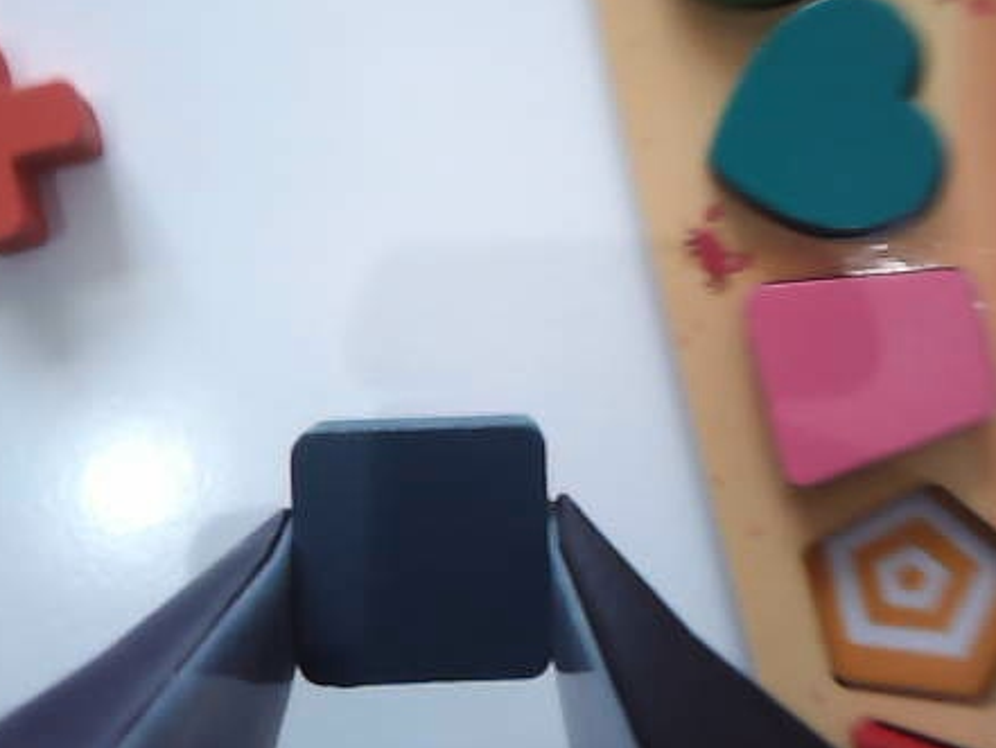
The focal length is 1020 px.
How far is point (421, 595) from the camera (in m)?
0.118
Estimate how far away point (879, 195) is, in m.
0.168
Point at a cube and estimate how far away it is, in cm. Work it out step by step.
Position in the image: (421, 548)
Edges: (416, 418), (425, 682)
Span in the image = √((425 − 416)² + (682 − 418)²) = 264 px
Physical span ≈ 3.0 cm
Distance = focal length × physical span ÷ span in the image = 1020 × 3.0 ÷ 264 = 11.6 cm
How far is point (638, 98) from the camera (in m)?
0.184
